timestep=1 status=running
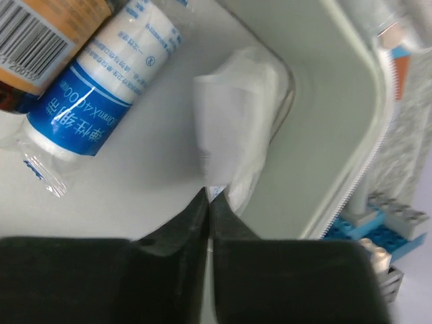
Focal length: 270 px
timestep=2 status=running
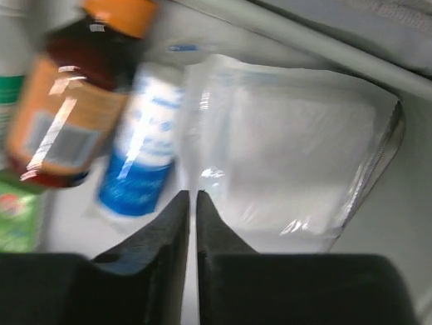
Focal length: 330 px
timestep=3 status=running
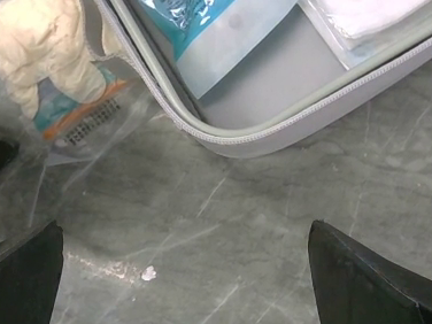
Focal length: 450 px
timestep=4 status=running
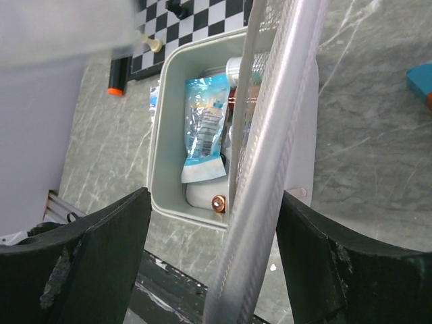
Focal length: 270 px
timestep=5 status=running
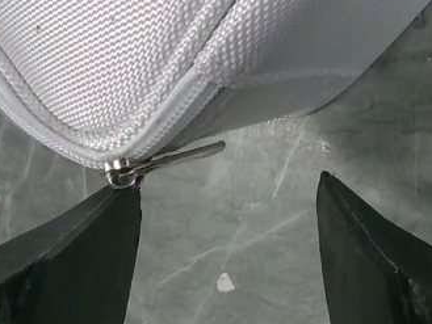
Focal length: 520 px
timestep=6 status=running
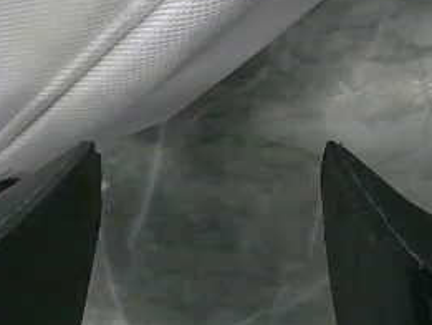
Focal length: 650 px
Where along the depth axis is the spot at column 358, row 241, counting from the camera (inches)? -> 4.1 inches.
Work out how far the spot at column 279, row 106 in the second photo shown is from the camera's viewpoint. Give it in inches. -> 6.0 inches.
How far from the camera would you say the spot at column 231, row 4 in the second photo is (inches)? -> 3.7 inches.
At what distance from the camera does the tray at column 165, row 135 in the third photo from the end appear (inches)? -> 16.6 inches.
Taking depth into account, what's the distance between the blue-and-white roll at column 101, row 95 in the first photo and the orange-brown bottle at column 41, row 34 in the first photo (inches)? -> 1.2 inches.
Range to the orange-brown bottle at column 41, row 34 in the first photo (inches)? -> 3.7 inches.
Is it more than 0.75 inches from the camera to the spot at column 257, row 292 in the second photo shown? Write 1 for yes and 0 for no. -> 1
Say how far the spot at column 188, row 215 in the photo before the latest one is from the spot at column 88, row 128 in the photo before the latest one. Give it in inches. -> 4.5 inches.
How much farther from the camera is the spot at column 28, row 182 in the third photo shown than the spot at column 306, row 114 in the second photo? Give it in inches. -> 5.9 inches.
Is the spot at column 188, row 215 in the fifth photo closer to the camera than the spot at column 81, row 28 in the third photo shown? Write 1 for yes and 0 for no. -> 1
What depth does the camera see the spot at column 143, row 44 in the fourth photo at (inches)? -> 22.2 inches.
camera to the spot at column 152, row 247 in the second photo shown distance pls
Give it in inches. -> 3.3 inches.
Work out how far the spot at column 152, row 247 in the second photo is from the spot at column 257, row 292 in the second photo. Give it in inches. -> 2.2 inches.
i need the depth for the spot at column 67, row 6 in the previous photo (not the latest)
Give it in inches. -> 4.7 inches.
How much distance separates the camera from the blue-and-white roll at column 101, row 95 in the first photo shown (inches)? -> 4.7 inches.
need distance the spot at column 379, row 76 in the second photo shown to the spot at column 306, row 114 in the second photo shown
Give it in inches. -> 2.2 inches.
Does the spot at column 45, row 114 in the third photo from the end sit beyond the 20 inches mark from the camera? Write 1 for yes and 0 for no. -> 1
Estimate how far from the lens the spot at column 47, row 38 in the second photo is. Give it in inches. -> 5.4 inches.
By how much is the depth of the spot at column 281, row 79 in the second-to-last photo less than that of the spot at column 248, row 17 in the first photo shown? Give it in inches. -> 1.5 inches.
